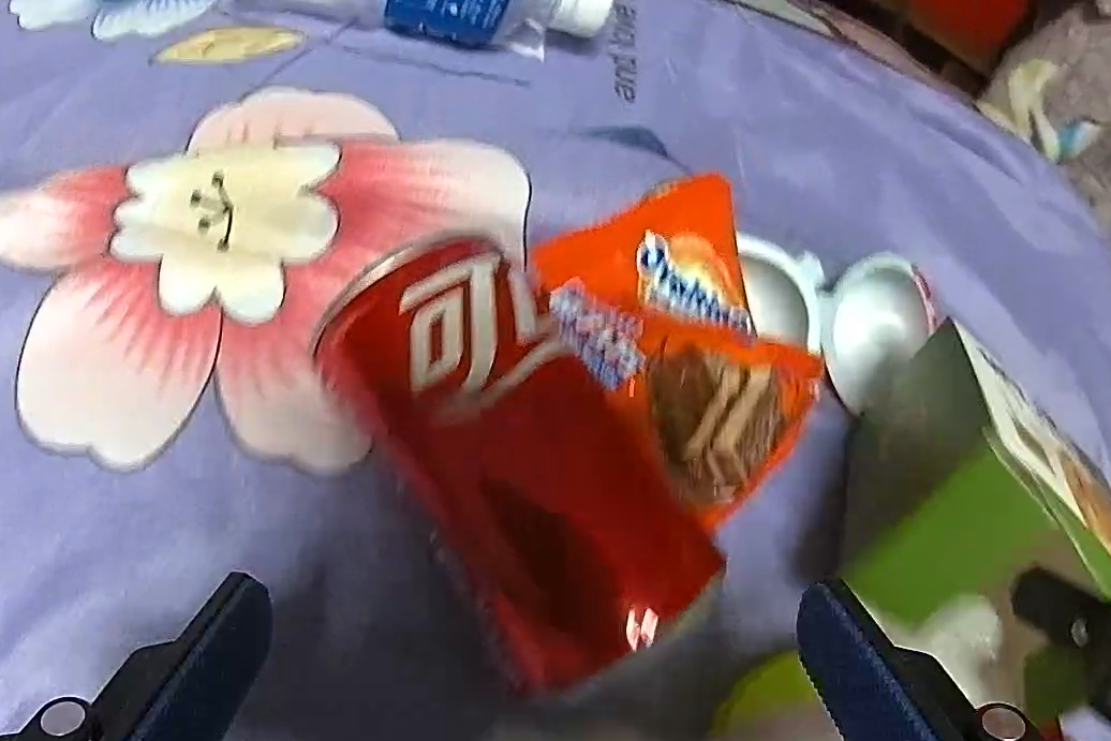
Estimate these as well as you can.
To grasp the red can, what opening width is needed in cm?
Measured across, the red can comes to 4.0 cm.
Can you estimate how long the red can is in cm?
The length of the red can is about 9.1 cm.
In this picture, how far from the camera is the red can in cm?
From where the picture was taken, the red can is about 11.8 cm away.
